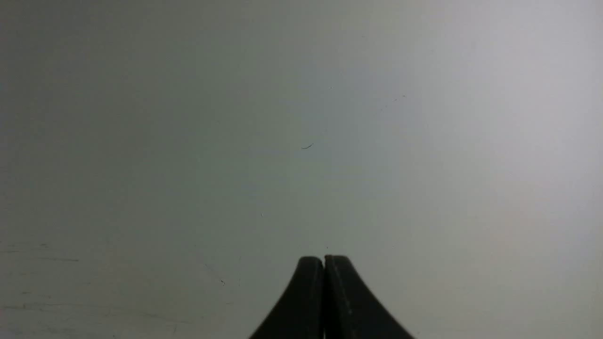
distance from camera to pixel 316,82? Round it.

0.35 m

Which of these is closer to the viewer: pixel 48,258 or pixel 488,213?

pixel 48,258

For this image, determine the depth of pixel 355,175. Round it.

0.35 m

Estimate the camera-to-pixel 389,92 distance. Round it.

0.36 m

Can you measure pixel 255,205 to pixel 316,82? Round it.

0.11 m

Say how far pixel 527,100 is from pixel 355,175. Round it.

0.17 m

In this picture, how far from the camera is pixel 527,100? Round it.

0.38 m

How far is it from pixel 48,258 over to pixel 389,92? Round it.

0.29 m

